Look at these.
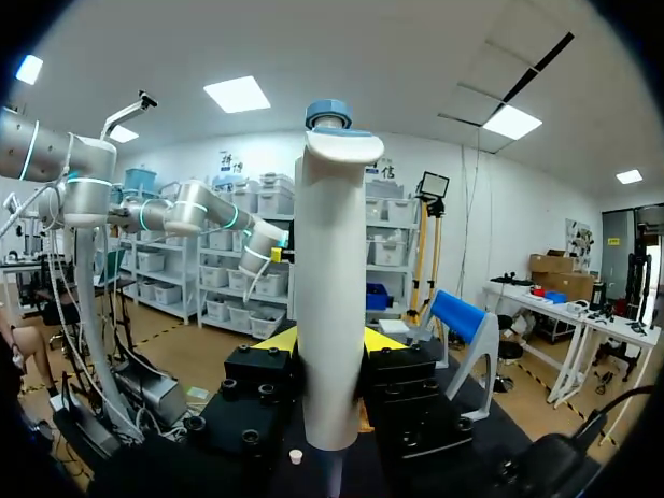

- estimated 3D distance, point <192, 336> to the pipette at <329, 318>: 2.68 metres.
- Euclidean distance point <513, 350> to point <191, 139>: 4.87 metres.
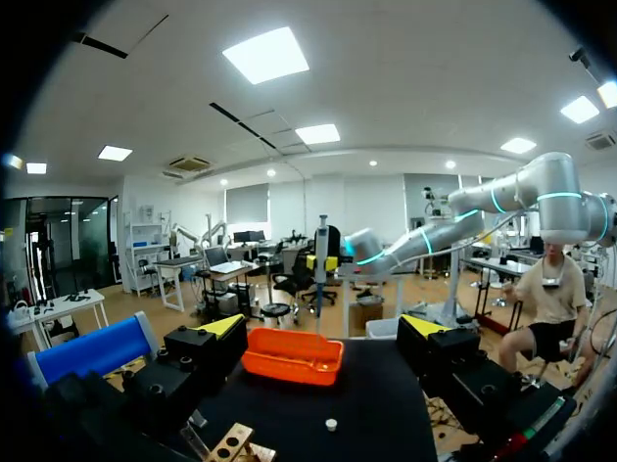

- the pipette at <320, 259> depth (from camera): 0.44 metres.
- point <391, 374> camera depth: 0.44 metres.
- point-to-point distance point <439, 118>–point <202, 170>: 4.77 metres.
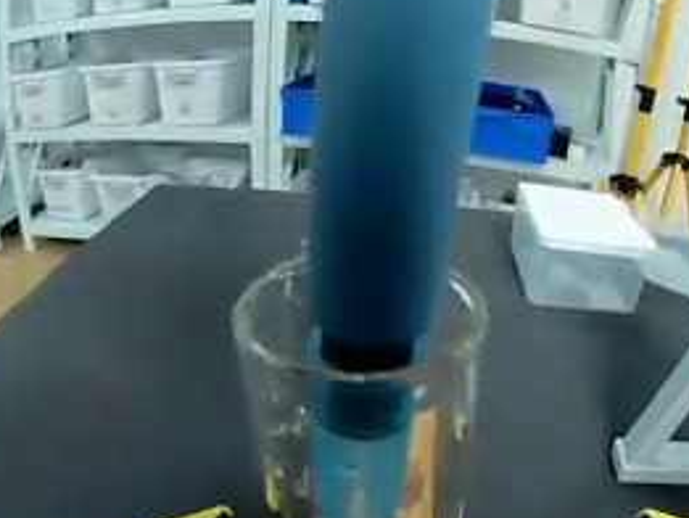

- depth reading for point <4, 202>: 2.33 metres.
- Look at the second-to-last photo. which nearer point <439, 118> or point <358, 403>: Point <358, 403>.
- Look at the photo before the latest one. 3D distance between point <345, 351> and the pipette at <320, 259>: 0.38 metres.
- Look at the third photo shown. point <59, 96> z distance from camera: 1.91 metres.
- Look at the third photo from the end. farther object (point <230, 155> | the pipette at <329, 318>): Point <230, 155>.
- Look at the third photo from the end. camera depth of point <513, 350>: 1.31 metres.
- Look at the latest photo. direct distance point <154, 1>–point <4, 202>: 1.24 metres.
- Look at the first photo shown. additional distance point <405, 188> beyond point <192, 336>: 0.58 metres.
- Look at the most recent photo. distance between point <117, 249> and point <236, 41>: 1.86 metres.
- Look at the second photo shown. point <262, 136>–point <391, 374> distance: 3.28 metres.
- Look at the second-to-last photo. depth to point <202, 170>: 4.29 metres.
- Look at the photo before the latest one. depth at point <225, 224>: 3.46 metres.
